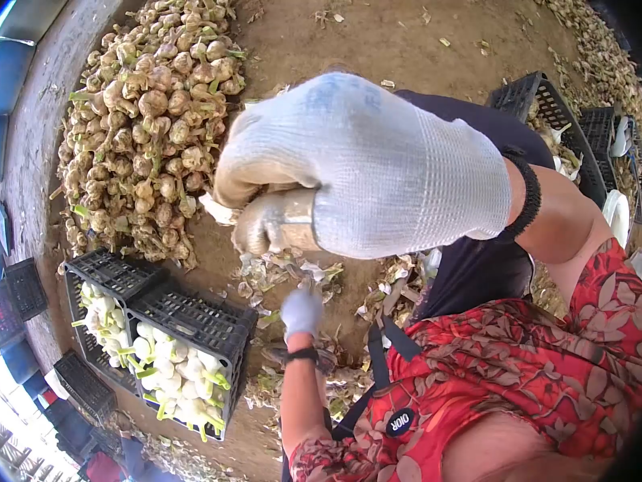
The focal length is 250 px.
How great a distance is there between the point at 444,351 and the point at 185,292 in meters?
0.648

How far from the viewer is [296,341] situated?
1.422 feet

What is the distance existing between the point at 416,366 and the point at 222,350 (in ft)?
1.299

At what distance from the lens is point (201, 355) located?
0.455m

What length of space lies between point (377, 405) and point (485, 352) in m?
0.140

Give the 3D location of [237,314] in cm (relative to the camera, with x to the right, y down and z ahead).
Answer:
(-22.2, 19.8, 61.7)

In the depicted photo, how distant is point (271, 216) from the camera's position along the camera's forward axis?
3.68 inches

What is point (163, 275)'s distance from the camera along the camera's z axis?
0.614 m

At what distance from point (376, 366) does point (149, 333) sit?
52.6cm

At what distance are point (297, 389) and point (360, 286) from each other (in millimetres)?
342

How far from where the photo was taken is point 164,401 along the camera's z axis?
47.0 cm

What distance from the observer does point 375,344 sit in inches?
17.97

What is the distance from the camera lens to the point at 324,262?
1.995ft

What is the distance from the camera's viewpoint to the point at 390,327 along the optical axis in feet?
1.353

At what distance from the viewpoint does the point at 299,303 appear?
0.501 meters

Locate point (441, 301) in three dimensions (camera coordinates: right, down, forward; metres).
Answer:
(0.185, 0.092, 0.341)

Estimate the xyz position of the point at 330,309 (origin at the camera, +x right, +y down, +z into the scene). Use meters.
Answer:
(0.028, 0.188, 0.657)
